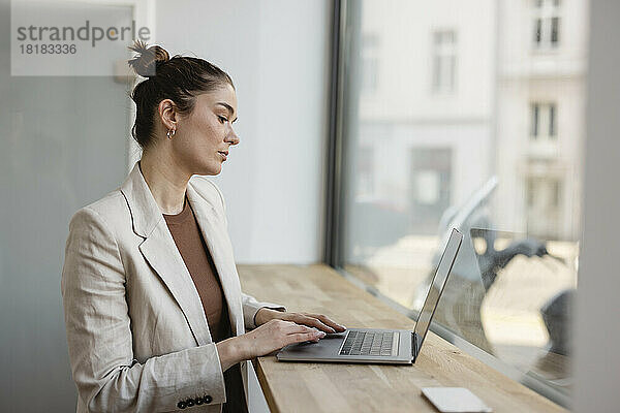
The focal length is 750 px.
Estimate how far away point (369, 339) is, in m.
1.531
